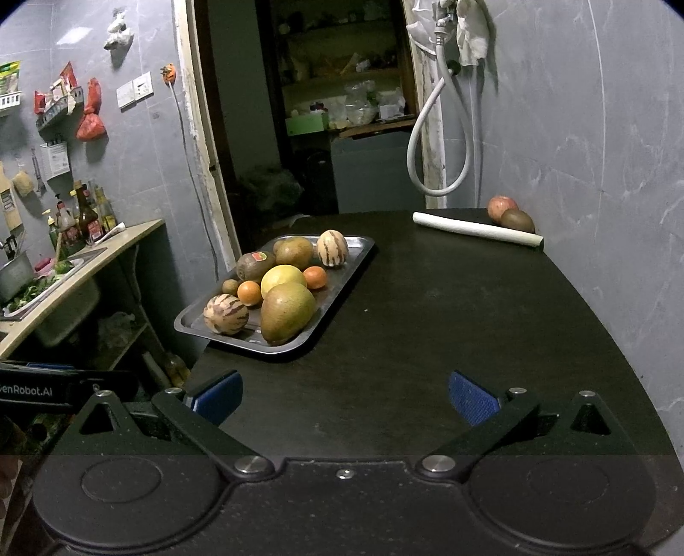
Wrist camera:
Q: Which one is less deep in the scene, the kiwi located at (517, 220) or the dark table located at (449, 321)?
A: The dark table, by the look of it.
Q: Tell me which of the white roll located at (477, 228) and the mango located at (287, 312) is more distant from the lens.
A: The white roll is more distant.
Q: Which of the apple located at (501, 207) or the yellow citrus located at (283, 277) is the shorter distance from the camera?
A: That's the yellow citrus.
Q: In terms of distance to the camera, which is greater: pixel (455, 267) or pixel (155, 361)?
A: Probably pixel (155, 361).
Q: Measure the straight-line distance from the yellow citrus located at (283, 277) to the kiwi located at (517, 220).
A: roughly 0.403 m
